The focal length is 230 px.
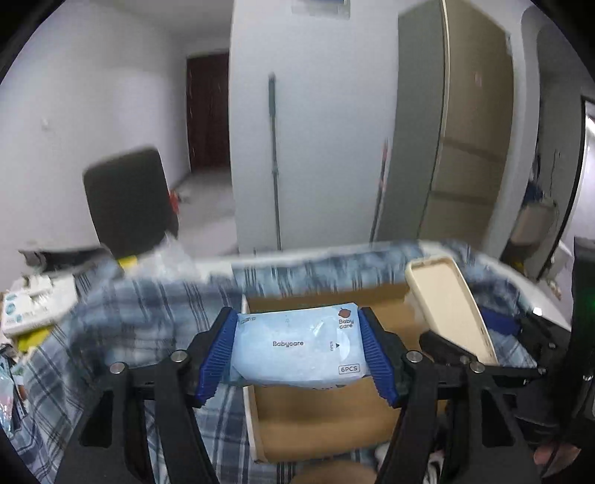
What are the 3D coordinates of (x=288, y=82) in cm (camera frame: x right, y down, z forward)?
(-4.6, -89.5, 96.8)

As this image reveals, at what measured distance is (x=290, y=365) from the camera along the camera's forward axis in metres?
0.104

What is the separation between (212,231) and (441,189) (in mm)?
1850

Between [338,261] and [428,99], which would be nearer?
[338,261]

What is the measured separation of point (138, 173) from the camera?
0.684m

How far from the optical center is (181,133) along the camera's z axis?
2.991 meters

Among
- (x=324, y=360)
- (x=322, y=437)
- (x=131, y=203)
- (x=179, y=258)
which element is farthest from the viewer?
(x=131, y=203)

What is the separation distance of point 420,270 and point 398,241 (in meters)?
1.175

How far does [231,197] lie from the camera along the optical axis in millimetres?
2686

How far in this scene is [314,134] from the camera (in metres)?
1.146

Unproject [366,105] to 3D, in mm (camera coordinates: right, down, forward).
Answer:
(388, -822, 1062)

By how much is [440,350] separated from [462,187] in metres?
1.064

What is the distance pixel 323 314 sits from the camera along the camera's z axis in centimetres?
11.6

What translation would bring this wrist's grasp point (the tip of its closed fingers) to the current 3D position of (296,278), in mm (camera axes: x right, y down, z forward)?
(-1, 7, 218)

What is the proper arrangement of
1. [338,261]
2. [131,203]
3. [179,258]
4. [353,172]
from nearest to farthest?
[179,258]
[338,261]
[131,203]
[353,172]

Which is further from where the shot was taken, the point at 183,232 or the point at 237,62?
the point at 183,232

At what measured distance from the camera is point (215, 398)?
0.622 feet

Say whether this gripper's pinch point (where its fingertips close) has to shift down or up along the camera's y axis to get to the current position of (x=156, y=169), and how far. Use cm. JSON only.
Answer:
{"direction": "up", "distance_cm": 36.6}

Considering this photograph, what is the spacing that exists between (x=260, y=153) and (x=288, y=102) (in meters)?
0.332

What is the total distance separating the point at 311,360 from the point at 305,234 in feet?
4.560

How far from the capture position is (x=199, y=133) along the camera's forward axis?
326.3 centimetres

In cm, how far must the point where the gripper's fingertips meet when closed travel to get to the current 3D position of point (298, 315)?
1.1

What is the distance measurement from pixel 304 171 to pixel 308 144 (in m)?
0.160

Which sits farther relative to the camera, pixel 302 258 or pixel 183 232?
pixel 183 232

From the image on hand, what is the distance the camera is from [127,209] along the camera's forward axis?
2.320 feet

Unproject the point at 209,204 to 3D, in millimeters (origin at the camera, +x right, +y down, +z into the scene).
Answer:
(-1023, -542, 2496)

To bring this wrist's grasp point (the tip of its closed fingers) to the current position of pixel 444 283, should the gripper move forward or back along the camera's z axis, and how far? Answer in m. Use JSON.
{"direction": "forward", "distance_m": 0.046}
